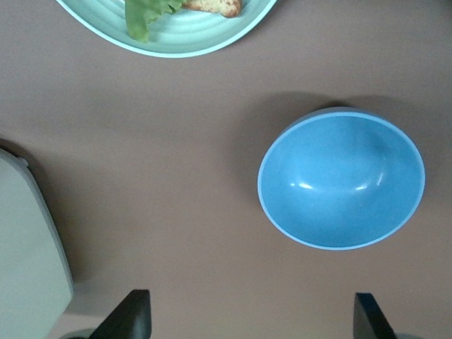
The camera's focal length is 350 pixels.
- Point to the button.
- not in the image
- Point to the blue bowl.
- (342,179)
